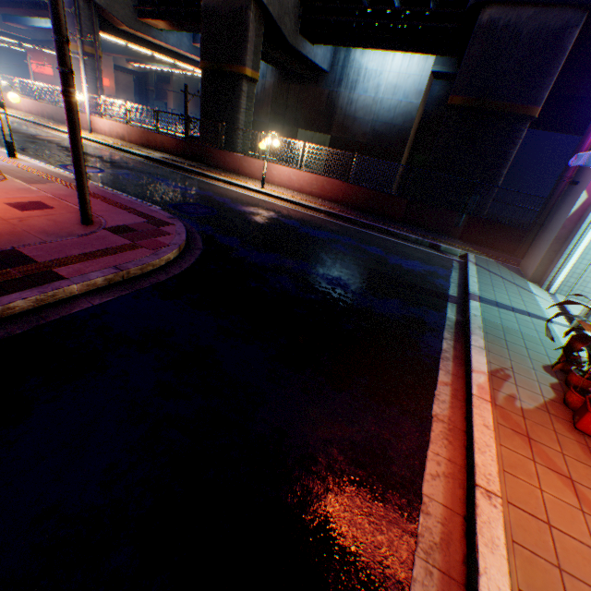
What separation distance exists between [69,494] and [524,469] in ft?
13.6

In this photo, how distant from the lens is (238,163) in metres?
16.0

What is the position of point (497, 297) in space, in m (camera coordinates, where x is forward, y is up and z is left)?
(7.23, -0.06, -4.93)

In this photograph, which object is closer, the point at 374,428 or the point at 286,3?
the point at 374,428

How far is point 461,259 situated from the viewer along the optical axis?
1052 centimetres

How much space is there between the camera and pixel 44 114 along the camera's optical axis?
22.3 m

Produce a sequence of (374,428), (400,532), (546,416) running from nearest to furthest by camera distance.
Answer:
1. (400,532)
2. (374,428)
3. (546,416)

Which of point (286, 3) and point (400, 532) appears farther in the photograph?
point (286, 3)

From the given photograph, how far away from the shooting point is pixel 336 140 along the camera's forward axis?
78.0ft

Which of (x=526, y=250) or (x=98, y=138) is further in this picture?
(x=98, y=138)

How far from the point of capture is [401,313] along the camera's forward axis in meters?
6.00

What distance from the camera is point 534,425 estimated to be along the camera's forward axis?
3609 millimetres

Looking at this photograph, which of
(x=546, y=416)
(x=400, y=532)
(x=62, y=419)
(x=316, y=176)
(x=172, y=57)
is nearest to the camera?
(x=400, y=532)

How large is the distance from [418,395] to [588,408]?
190 centimetres

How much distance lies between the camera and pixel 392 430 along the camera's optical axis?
3.40 meters

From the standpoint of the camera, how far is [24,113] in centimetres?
2322

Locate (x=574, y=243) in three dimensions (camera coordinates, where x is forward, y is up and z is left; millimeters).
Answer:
(7863, 1388, -7433)

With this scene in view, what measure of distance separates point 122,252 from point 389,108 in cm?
2263

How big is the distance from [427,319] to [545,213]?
6.40 meters

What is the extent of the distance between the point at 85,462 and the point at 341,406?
2562 millimetres

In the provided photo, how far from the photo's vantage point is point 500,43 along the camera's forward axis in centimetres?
1093

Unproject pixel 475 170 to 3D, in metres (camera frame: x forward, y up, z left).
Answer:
(12.60, 5.34, -7.66)

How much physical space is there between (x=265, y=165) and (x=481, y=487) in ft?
44.8
